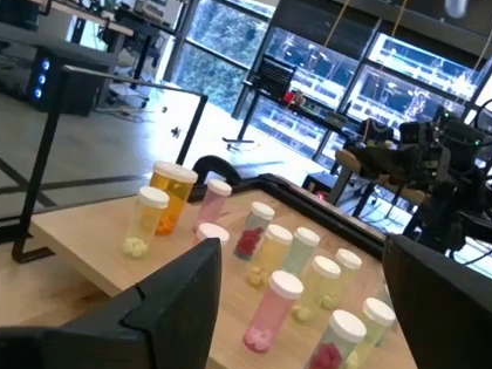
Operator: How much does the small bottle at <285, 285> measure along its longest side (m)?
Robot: ~0.067 metres
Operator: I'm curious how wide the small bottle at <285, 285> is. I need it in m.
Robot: ~0.021 metres
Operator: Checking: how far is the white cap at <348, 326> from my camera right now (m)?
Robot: ~0.271 metres
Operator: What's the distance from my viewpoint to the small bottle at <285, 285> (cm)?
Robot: ~28.2 centimetres
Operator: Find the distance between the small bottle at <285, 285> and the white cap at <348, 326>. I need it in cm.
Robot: ~5.3 centimetres
